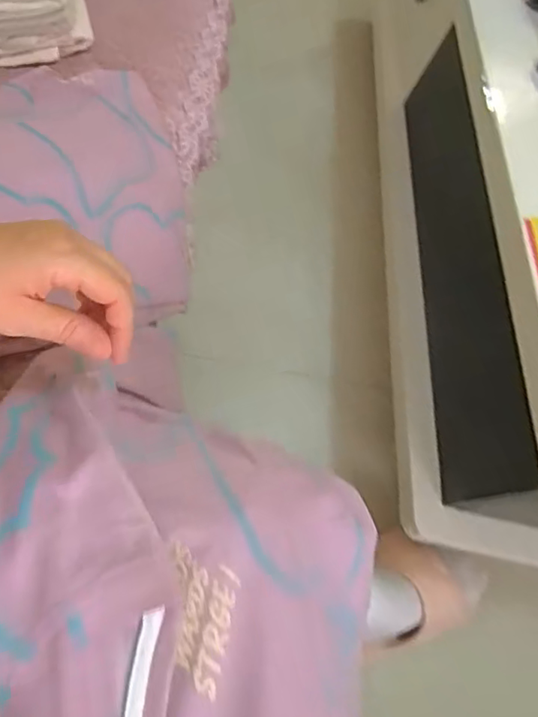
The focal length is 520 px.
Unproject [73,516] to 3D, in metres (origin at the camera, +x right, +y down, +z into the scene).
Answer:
(-0.111, 0.081, 0.309)

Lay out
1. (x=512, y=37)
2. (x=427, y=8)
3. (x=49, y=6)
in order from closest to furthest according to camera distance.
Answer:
(x=49, y=6) → (x=512, y=37) → (x=427, y=8)

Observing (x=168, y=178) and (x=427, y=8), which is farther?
(x=427, y=8)

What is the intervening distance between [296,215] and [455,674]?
780 mm

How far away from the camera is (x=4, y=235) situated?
0.881ft

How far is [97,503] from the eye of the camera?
313mm

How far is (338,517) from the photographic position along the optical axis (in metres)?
0.426

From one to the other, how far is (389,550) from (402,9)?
38.17 inches

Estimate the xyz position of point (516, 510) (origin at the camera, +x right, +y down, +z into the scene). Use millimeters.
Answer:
(284, 157, 803)

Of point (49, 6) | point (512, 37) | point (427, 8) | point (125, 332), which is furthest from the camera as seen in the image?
point (427, 8)

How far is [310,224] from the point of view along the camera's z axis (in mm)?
1112

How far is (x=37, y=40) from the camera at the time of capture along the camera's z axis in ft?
1.679

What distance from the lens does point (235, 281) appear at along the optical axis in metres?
1.018

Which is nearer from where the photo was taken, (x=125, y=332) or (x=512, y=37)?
(x=125, y=332)

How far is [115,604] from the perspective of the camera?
1.006 feet

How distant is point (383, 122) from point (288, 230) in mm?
286

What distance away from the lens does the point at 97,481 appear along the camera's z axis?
12.35 inches

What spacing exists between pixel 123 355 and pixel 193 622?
0.459ft

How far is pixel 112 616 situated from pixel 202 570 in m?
0.052

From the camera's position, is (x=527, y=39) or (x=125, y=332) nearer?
(x=125, y=332)

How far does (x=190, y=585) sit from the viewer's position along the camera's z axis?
12.84 inches

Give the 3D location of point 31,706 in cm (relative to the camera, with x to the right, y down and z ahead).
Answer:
(-12.4, 16.3, 30.0)

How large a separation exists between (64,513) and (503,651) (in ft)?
3.000
